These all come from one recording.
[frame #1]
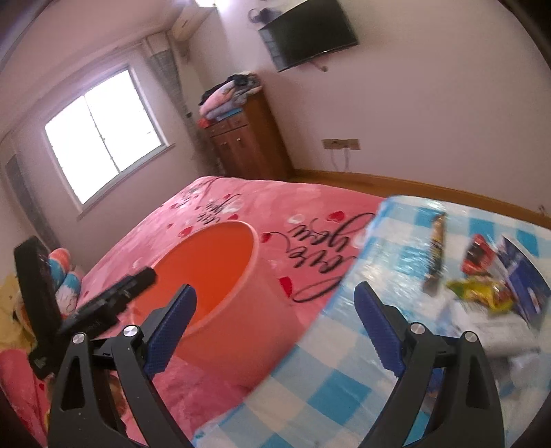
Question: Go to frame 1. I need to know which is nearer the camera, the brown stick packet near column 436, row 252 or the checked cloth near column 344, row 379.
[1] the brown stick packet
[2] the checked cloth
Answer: [2]

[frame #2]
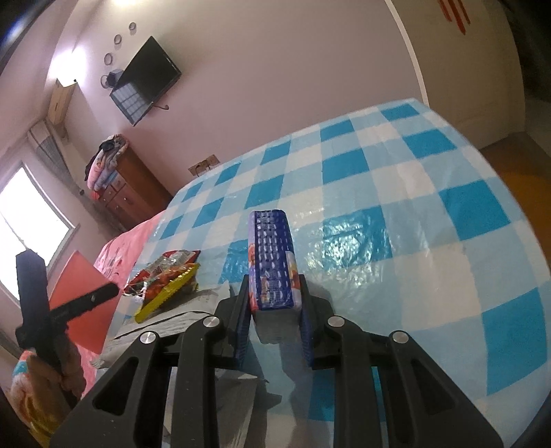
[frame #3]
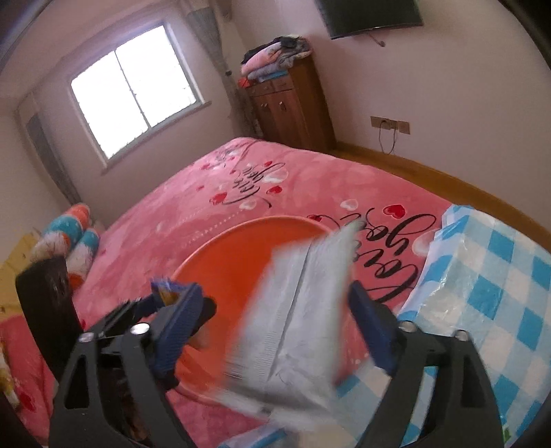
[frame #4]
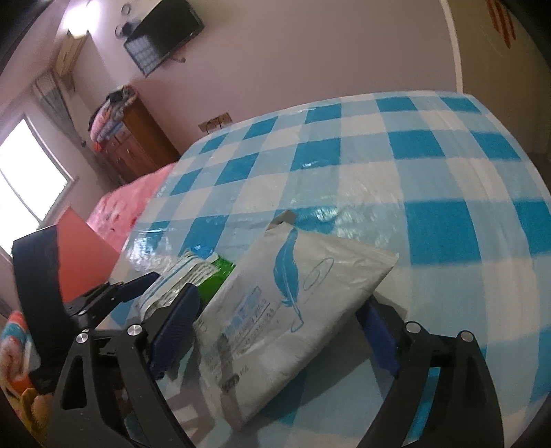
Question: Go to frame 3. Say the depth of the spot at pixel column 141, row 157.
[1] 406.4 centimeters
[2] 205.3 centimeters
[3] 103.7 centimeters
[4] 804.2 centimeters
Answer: [2]

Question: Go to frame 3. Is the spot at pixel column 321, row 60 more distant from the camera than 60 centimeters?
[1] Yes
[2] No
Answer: [1]

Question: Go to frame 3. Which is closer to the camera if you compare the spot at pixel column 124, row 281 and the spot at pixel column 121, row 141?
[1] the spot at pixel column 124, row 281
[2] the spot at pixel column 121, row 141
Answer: [1]

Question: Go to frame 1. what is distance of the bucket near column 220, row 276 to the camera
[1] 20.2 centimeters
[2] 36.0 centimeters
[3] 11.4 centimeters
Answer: [2]

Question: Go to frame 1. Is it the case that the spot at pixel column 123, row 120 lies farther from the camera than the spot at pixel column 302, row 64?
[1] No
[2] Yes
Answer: [2]

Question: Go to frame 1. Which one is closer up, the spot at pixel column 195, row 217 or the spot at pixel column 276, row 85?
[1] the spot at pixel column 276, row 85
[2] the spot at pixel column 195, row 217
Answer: [2]

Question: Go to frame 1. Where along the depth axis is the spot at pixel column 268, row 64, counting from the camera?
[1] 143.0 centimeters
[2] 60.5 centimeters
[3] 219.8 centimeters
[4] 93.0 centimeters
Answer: [1]

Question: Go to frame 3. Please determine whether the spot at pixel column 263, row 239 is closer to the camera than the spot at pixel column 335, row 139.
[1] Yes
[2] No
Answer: [1]

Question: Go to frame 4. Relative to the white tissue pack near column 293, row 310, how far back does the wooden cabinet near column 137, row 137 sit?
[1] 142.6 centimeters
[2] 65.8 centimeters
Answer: [1]

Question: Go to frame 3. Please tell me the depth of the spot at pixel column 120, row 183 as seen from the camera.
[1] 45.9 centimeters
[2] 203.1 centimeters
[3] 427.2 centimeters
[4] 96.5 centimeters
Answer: [2]

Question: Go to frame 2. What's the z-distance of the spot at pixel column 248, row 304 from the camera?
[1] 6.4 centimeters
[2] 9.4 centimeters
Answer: [2]

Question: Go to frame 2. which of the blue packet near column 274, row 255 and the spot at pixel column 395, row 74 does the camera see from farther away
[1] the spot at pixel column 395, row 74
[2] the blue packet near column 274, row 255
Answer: [1]

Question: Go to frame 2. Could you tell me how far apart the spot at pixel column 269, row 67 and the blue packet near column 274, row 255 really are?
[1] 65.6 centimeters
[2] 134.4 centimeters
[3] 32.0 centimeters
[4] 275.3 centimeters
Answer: [2]

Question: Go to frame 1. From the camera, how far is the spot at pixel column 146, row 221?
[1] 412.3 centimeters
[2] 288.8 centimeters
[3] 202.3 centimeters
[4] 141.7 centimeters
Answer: [4]

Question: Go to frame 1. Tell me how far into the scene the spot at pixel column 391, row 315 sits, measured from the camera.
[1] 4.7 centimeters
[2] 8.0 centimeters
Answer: [2]

